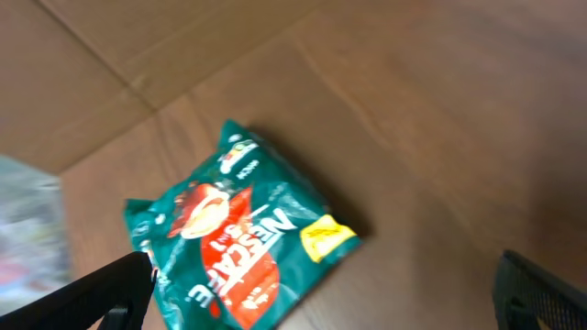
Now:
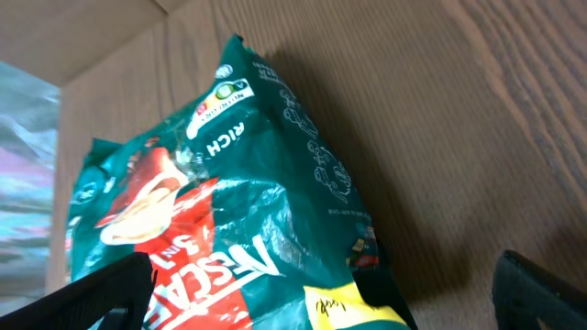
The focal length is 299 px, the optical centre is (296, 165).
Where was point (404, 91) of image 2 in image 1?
[328, 138]
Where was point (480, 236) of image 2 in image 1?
[380, 200]
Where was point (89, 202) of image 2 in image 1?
[147, 232]
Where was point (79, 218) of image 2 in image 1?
[147, 240]
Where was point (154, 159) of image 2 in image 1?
[200, 191]
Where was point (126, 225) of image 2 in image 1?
[195, 226]
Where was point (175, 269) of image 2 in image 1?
[225, 250]
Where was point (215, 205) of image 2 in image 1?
[251, 200]
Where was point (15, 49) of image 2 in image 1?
[29, 149]
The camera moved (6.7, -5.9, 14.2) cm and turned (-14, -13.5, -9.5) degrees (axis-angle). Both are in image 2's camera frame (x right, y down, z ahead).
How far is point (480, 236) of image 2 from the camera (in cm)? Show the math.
Same point in image 1: (380, 200)
Lens distortion: small
With the camera's turn undone = (380, 200) rotated by (14, 13.5, 9.5) degrees = (461, 147)
Parallax in y = 147 - 236 = -89 px
Pixels from centre = 147 - 165 = -18 px
Depth = (focal length · move down - pixels from centre · move ahead) / parallax = (299 · (-5.9) - (-18) · 14.2) / (-89) = (-1764.1 - (-255.6)) / (-89) = -1508.5 / (-89) = 16.9 cm
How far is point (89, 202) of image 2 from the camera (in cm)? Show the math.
Same point in image 1: (147, 232)
Lens distortion: small
With the camera's turn undone = (147, 232) rotated by (14, 13.5, 9.5) degrees = (226, 138)
Parallax in x = 226 - 89 = 137 px
Pixels from centre = 226 - 296 = -70 px
Depth = (focal length · move right - pixels from centre · move ahead) / parallax = (299 · 6.7 - (-70) · 14.2) / 137 = (2003.3 - (-994)) / 137 = 2997.3 / 137 = 21.9 cm
